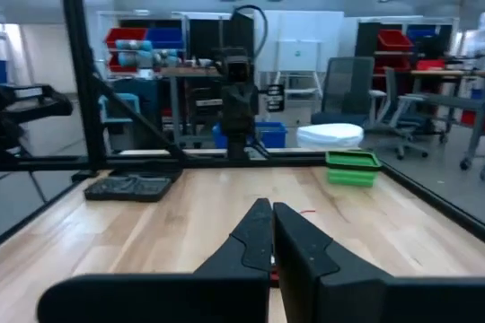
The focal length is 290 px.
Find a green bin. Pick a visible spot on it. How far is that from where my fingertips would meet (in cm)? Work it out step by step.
Where the fingertips would meet: pixel (273, 212), depth ≈ 10.9 cm
Green bin: pixel (354, 165), depth ≈ 62.4 cm
Ahead = object depth − fingertip depth = 62.4 − 10.9 = 51.5 cm
Right of the fingertips ≈ 22.4 cm
Down from the fingertips ≈ -1.4 cm
Straight-line distance = √(ahead² + right² + down²) = √(51.5² + 22.4² + (-1.4)²) = 56.2 cm
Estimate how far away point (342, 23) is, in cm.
460.2
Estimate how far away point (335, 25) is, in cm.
458.1
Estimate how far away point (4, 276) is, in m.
0.36
